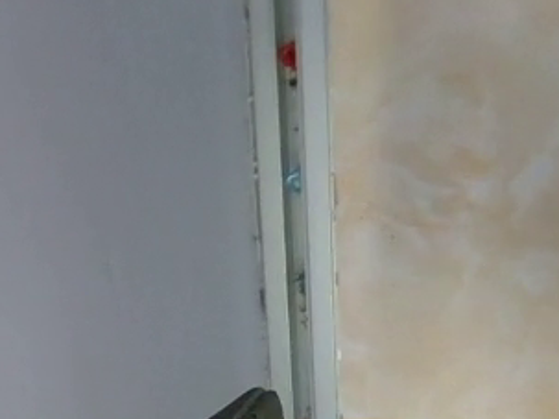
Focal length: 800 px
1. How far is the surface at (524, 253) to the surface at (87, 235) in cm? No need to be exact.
12 centimetres
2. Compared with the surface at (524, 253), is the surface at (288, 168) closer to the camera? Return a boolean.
false
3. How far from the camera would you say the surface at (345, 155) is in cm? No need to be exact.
21 centimetres
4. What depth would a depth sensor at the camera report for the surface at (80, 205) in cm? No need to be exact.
23 centimetres
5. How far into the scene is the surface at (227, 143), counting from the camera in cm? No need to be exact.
27 centimetres
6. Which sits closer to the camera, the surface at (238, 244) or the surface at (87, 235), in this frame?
the surface at (87, 235)
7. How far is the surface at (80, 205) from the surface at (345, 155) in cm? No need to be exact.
7 centimetres
